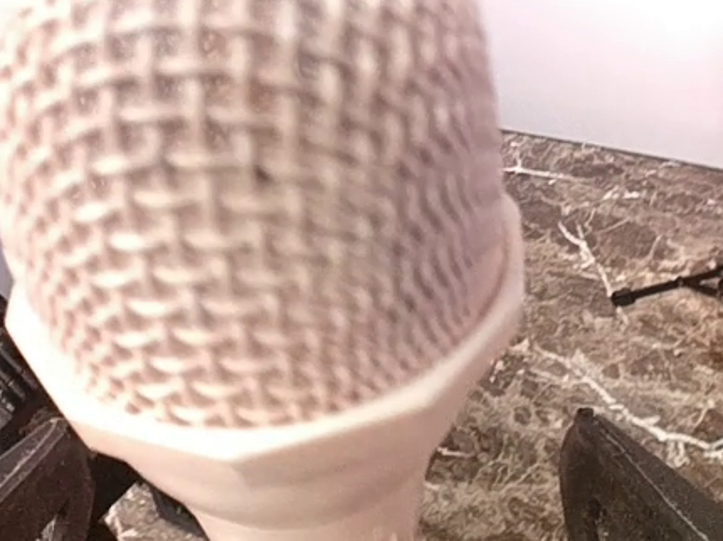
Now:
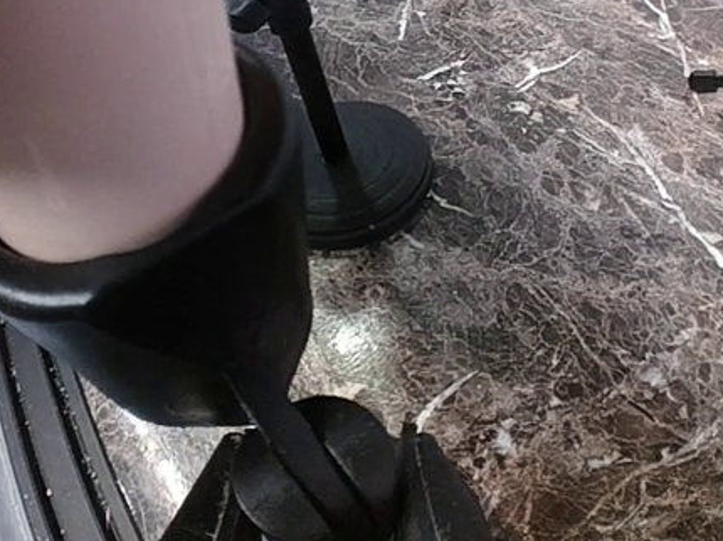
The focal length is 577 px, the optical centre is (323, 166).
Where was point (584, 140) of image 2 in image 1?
[539, 375]
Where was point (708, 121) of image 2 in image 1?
[633, 328]
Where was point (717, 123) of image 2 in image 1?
[640, 327]
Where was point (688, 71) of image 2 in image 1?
[610, 291]
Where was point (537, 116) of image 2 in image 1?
[500, 365]
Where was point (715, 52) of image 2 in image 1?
[629, 265]
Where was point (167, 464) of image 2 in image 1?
out of view
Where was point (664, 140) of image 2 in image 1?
[601, 356]
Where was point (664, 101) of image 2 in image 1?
[596, 323]
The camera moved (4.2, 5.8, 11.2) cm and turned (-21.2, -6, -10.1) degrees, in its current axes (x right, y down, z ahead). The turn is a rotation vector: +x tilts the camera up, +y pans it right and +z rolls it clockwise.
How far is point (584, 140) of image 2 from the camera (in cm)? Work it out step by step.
Same point in image 1: (539, 375)
Lens distortion: too large to triangulate
Estimated depth ≈ 34.5 cm
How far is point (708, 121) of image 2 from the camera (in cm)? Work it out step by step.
Same point in image 1: (633, 328)
Lens distortion: too large to triangulate
Estimated depth ≈ 33.2 cm
